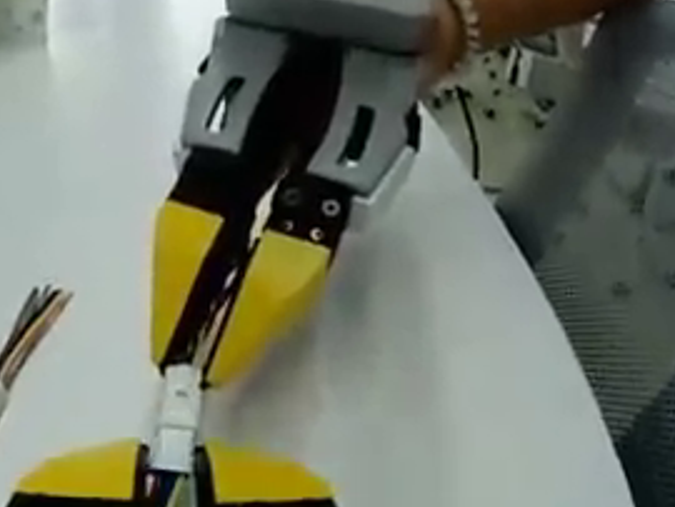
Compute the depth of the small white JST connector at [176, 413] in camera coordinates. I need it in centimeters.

around 13.1 cm

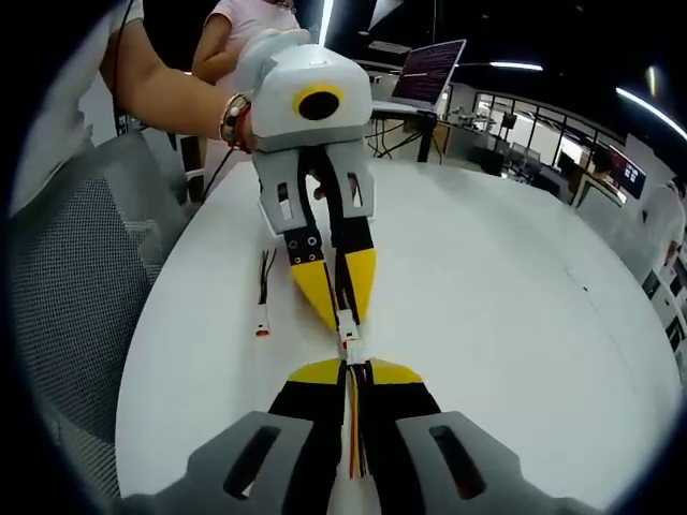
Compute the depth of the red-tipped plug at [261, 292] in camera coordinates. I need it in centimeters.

around 18.5 cm

